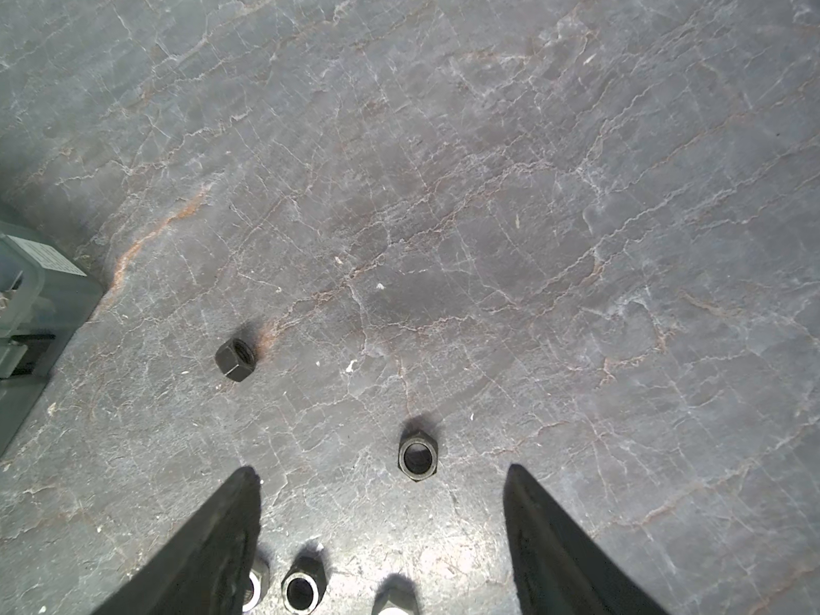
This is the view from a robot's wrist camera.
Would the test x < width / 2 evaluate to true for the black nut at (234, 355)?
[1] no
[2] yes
2
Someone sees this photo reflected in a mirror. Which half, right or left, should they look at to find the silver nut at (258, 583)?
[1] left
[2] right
2
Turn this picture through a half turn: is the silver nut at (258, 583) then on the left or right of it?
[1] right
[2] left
1
